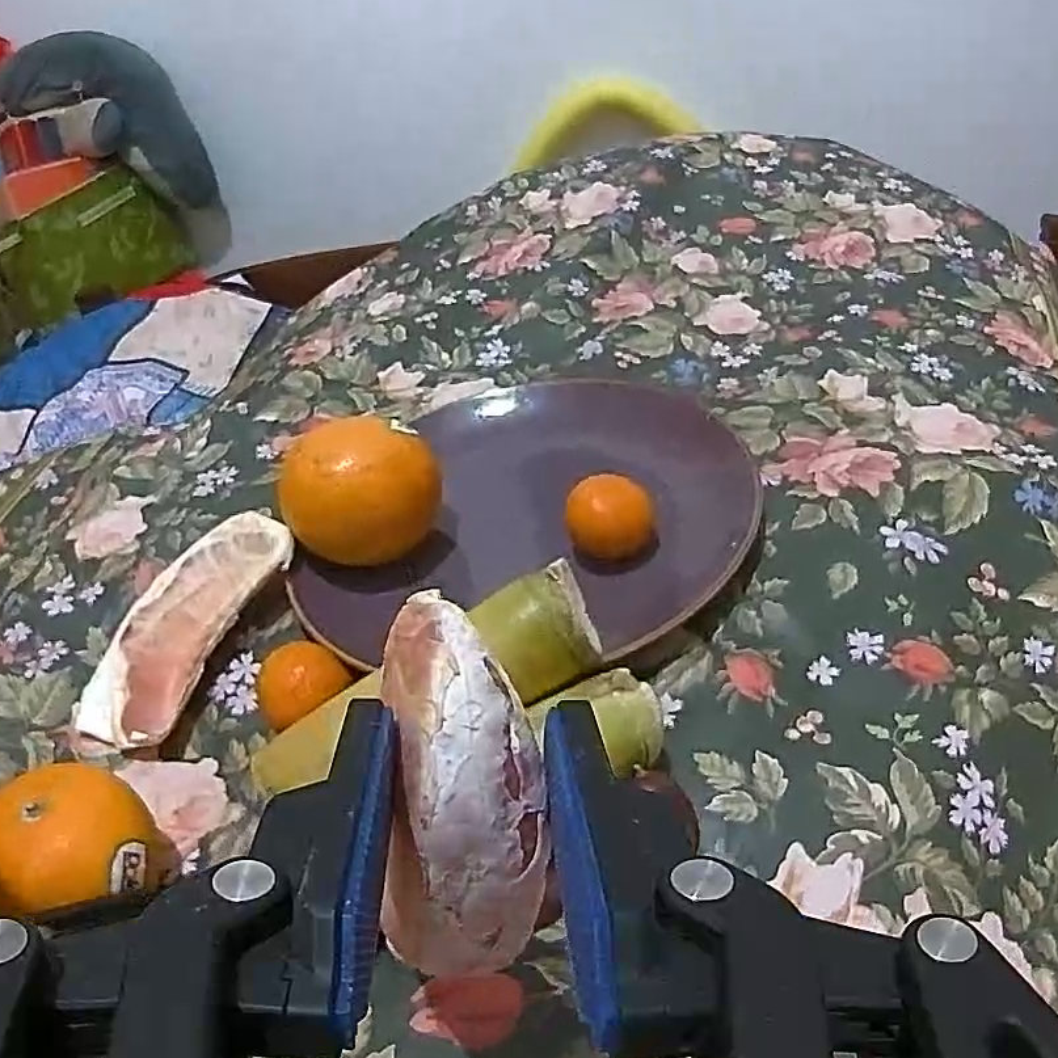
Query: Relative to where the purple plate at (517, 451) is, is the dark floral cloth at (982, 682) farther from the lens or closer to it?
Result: closer
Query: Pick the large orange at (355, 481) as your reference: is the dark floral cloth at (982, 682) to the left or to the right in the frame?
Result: right
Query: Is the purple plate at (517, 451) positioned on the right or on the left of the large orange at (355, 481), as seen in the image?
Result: right
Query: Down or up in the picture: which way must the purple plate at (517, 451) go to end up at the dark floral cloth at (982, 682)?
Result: down
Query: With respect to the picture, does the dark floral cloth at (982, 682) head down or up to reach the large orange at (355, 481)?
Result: up
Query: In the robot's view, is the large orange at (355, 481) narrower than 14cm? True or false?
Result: true
